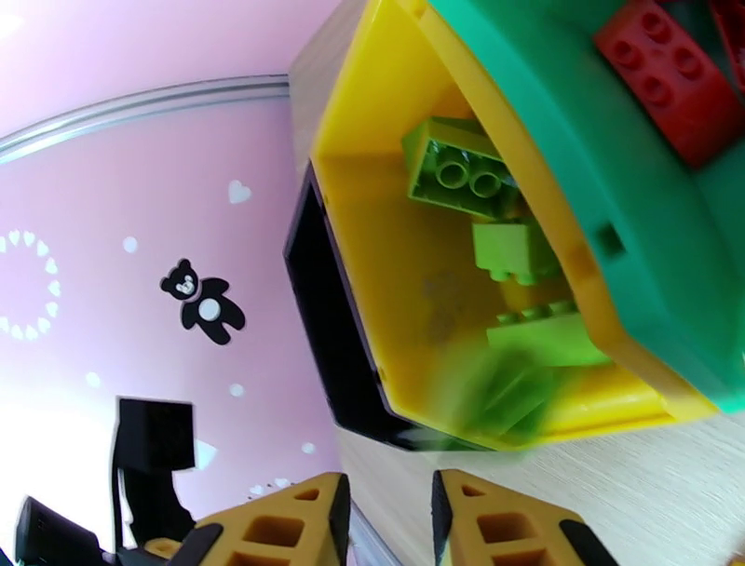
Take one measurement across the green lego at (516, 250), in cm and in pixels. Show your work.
True size ≈ 2.5 cm
Edges: (513, 220), (520, 283)
Size in the image = √((520 - 513)² + (283 - 220)²) = 63 px
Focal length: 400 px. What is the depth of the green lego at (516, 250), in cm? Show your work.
Depth = focal length × true size / size in the image = 400 × 2.5 / 63 = 15.9 cm
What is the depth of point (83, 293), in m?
0.445
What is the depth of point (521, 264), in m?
0.144
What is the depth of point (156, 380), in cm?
51.9
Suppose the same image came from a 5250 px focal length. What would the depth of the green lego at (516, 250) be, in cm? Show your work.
Depth = focal length × true size / size in the image = 5250 × 2.5 / 63 = 208.3 cm
